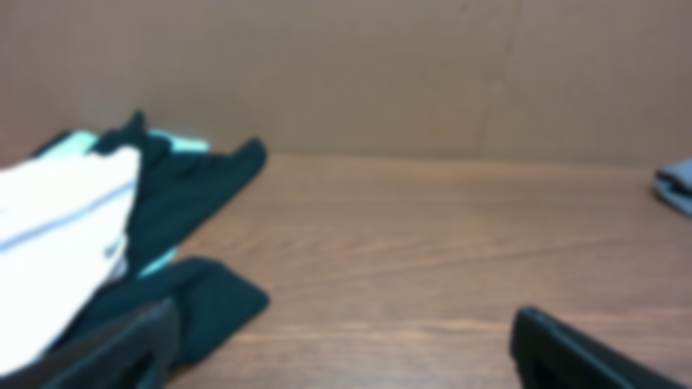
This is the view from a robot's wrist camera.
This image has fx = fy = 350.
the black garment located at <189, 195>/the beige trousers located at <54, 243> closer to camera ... the beige trousers
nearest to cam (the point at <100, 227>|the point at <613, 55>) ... the point at <100, 227>
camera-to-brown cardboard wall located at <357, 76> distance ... 57.5 cm
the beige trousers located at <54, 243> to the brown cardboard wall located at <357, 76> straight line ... 45.3 cm
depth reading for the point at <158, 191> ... 43.5 cm
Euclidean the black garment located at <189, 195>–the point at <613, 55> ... 75.2 cm
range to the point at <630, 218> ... 52.9 cm
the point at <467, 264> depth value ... 39.8 cm
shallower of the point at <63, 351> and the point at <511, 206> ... the point at <63, 351>
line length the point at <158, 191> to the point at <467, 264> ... 38.2 cm
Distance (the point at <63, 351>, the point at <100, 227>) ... 30.9 cm
